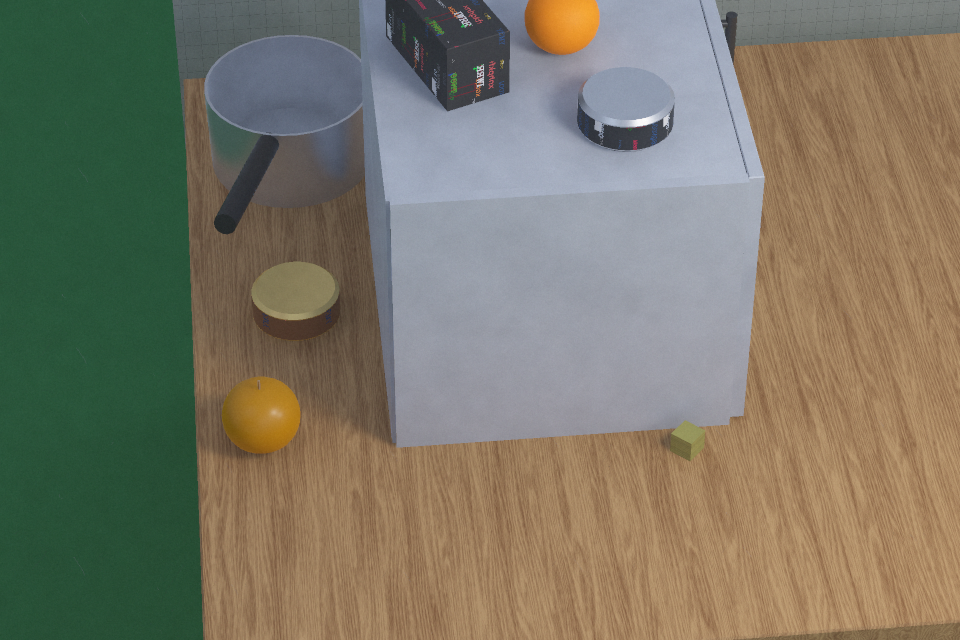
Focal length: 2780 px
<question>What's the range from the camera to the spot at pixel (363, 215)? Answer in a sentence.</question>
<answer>I'd say 282 cm.</answer>
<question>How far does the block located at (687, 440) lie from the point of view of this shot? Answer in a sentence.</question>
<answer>I'd estimate 254 cm.</answer>
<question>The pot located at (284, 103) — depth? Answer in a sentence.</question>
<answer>I'd say 294 cm.</answer>
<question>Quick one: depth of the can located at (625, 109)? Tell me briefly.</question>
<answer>Roughly 242 cm from the viewpoint.</answer>
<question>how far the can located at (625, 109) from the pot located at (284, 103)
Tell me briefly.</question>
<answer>Around 62 cm, point to point.</answer>
